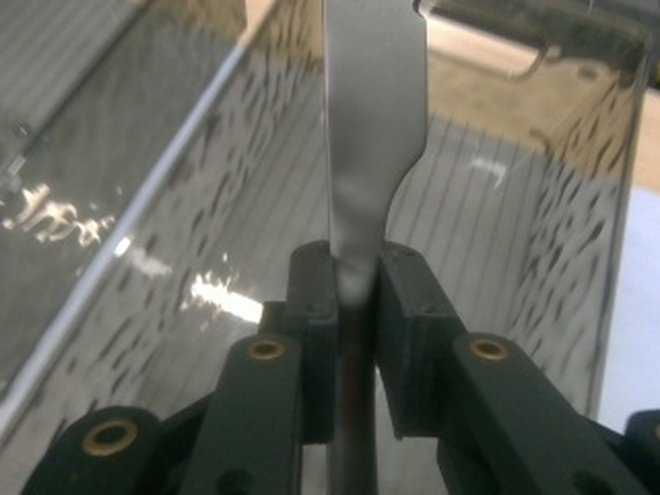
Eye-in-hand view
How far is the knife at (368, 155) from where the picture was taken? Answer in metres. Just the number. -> 0.095
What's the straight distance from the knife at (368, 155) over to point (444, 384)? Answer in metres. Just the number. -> 0.048
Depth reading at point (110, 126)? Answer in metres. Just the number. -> 0.186
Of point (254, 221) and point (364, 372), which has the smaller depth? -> point (364, 372)
